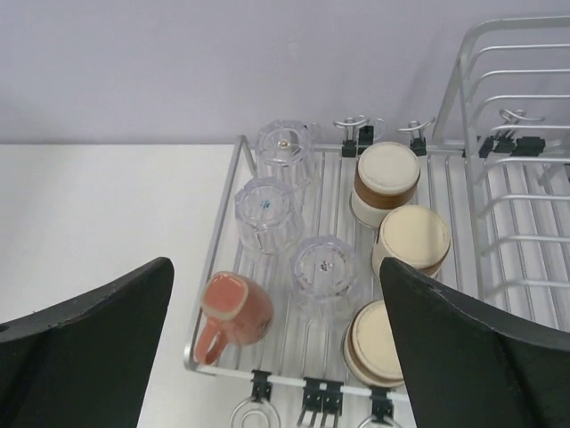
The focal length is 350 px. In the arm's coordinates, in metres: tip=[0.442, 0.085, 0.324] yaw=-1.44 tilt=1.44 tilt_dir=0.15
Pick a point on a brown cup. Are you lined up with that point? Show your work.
Brown cup: at (236, 305)
Spot straight below the gripper: (315, 372)
Error right in the picture: about -0.063 m
Error up in the picture: about 0.040 m
Picture right, in the arm's axes = (cos(yaw), sin(yaw)) = (cos(-1.44), sin(-1.44)) = (0.130, -0.991)
Picture up, in the arm's axes = (-sin(yaw), cos(yaw)) = (0.991, 0.130)
Move = error right * picture right + error up * picture up = -0.063 * (0.130, -0.991) + 0.040 * (0.991, 0.130) = (0.031, 0.068) m
New position = tip + move = (0.442, 0.085) + (0.031, 0.068) = (0.473, 0.153) m
Length of the move = sqrt(0.031^2 + 0.068^2) = 0.075 m
Lined up (within 0.02 m)? 0.075 >= 0.02, so no
